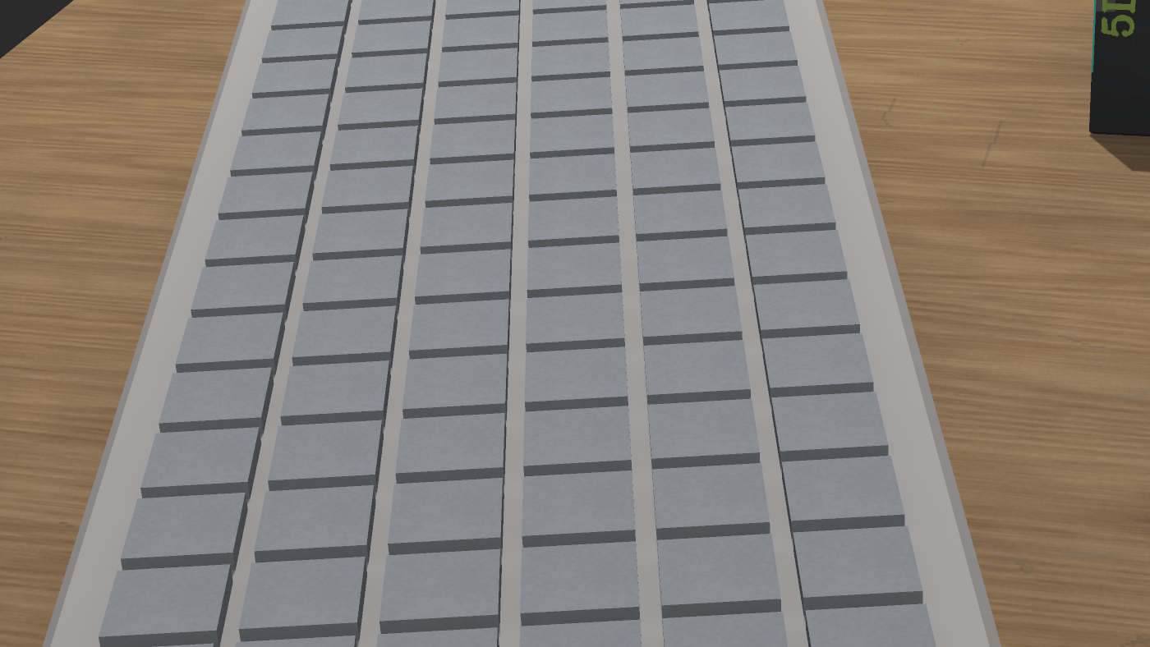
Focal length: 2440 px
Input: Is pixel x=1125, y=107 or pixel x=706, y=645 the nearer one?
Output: Pixel x=706, y=645.
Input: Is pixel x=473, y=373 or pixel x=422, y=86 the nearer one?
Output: Pixel x=473, y=373.
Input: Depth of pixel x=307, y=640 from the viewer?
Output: 32.6 centimetres.
